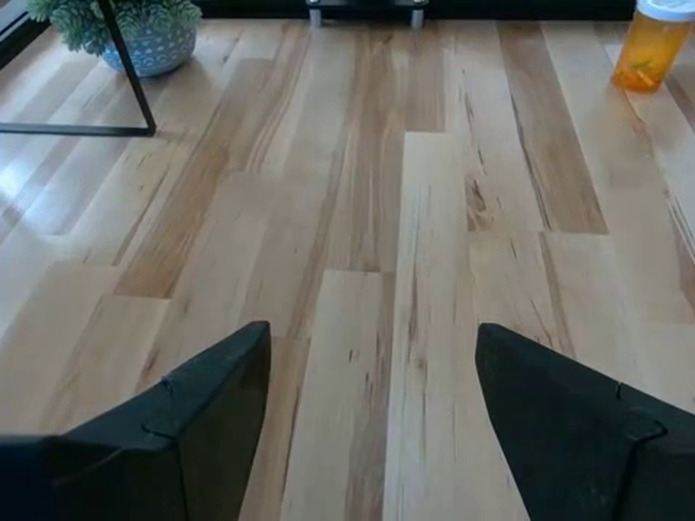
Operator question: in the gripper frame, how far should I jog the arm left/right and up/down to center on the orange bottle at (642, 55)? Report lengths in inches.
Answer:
right: 9.4 in, up: 3.4 in
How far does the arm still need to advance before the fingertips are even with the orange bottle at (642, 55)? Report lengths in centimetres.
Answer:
32.4 cm
